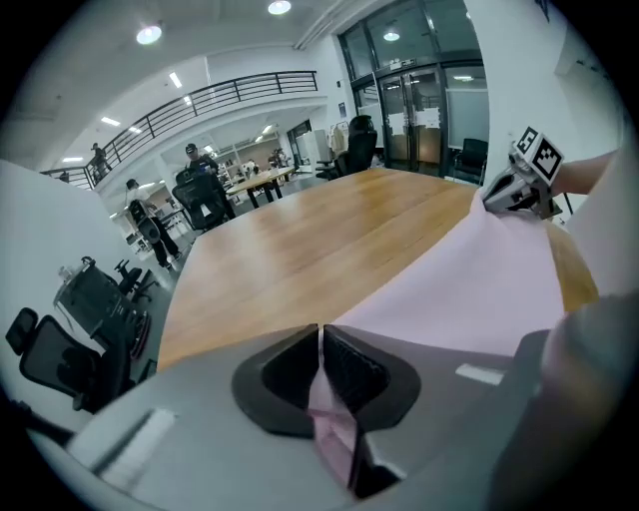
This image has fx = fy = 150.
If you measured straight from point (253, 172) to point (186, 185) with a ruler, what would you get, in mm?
3825 millimetres

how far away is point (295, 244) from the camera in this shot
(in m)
0.324 metres

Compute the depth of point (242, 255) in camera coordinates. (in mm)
342 millimetres

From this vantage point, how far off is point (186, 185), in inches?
58.4 inches

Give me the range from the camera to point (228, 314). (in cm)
21.0 centimetres

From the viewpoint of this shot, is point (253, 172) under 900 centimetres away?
yep

